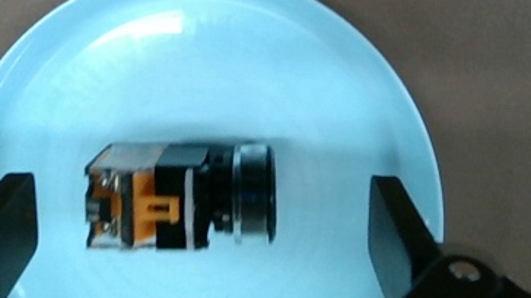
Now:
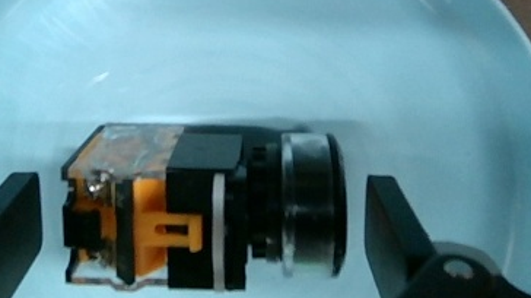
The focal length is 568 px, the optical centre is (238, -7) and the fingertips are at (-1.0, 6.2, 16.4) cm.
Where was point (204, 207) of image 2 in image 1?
[179, 191]
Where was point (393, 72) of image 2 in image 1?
[314, 102]
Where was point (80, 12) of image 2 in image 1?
[95, 63]
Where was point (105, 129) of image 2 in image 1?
[113, 146]
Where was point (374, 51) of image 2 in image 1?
[301, 88]
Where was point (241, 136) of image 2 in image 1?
[207, 148]
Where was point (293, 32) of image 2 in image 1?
[244, 75]
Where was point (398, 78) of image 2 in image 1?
[318, 106]
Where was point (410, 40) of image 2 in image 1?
[326, 79]
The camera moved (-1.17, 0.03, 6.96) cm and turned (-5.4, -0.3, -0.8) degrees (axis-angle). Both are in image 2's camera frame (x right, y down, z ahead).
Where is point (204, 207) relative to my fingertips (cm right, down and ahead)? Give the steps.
Match in image 1: (179, 191)
Lens distortion: small
Corrected for the turn = (179, 191) rotated by (5.4, 0.3, 0.8) degrees = (181, 132)
Shift in y = 132 - 207 = -75 px
Pixels from centre = 132 - (-7) = 139 px
Depth = (focal length * move down - pixels from centre * move ahead) / shift = (568 * 0.03 - 139 * 6.96) / (-75) = (17.04 - 967.44) / (-75) = -950.4 / (-75) = 12.7 cm
Right of the camera = (x - centre x) * depth / focal length = (204 - 238) * 12.7 / 568 = -0.8 cm
Down from the camera = (y - centre y) * depth / focal length = (207 - (-7)) * 12.7 / 568 = 4.8 cm
From the fingertips = (right, down, depth) - fingertips = (-0.8, 4.8, 12.7) - (-1.0, 6.2, 16.4) = (0.2, -1.4, -3.7) cm
Would the fingertips close on that exact spot? maybe
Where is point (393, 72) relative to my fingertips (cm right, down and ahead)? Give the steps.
Match in image 1: (314, 102)
Lens distortion: small
Corrected for the turn = (314, 102) rotated by (5.4, 0.3, 0.8) degrees = (315, 48)
Shift in x = 315 - 393 = -78 px
Pixels from centre = 315 - 238 = 77 px
Depth = (focal length * move right - pixels from centre * move ahead) / shift = (568 * (-1.17) - 77 * 6.96) / (-78) = (-664.56 - 535.92) / (-78) = -1200.48 / (-78) = 15.4 cm
Right of the camera = (x - centre x) * depth / focal length = (393 - 238) * 15.4 / 568 = 4.2 cm
Down from the camera = (y - centre y) * depth / focal length = (72 - (-7)) * 15.4 / 568 = 2.1 cm
From the fingertips = (right, down, depth) - fingertips = (4.2, 2.1, 15.4) - (-1.0, 6.2, 16.4) = (5.2, -4.1, -1.0) cm
Would the fingertips close on that exact spot? no
